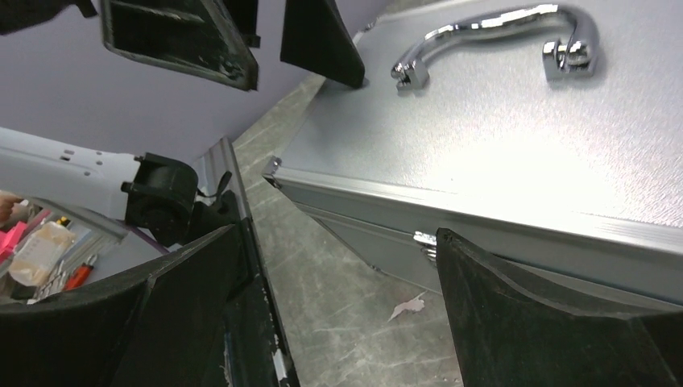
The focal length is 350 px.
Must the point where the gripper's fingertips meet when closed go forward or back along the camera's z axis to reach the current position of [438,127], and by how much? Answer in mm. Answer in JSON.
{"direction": "forward", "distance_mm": 21}

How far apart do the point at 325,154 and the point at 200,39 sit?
3.44 inches

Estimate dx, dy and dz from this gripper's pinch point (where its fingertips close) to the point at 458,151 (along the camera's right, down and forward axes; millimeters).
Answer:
(55, -36, 5)

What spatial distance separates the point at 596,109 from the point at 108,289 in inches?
6.49

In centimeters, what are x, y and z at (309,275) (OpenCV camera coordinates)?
(-4.2, 9.1, 38.2)

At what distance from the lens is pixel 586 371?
0.06 metres

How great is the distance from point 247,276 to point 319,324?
0.14 m

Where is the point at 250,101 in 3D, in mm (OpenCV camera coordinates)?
(-193, -181, 696)

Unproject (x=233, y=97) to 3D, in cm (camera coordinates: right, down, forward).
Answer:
(-22.4, -18.5, 68.0)

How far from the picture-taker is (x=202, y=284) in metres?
0.11

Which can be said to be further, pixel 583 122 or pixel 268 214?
pixel 268 214

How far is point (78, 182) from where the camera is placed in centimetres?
36.2

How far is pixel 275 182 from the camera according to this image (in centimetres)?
22.8

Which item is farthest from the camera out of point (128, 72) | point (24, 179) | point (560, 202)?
point (128, 72)

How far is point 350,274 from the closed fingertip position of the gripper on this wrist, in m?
0.21

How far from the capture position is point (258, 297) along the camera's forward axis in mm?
404

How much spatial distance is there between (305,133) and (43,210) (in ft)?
4.46

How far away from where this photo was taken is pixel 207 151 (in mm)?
722

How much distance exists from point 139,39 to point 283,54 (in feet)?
0.35

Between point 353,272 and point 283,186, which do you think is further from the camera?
point 353,272

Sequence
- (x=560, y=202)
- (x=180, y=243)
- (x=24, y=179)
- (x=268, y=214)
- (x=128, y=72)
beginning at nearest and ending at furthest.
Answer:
(x=560, y=202)
(x=24, y=179)
(x=180, y=243)
(x=268, y=214)
(x=128, y=72)

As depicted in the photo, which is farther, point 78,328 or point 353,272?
point 353,272

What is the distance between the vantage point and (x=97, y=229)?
0.69m

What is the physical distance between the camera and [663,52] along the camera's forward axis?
12.6 centimetres

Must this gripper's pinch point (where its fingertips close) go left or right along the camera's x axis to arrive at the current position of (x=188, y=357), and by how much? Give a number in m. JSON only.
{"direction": "left", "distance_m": 0.042}

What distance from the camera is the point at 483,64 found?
17.8cm

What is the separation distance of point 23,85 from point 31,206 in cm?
101.0
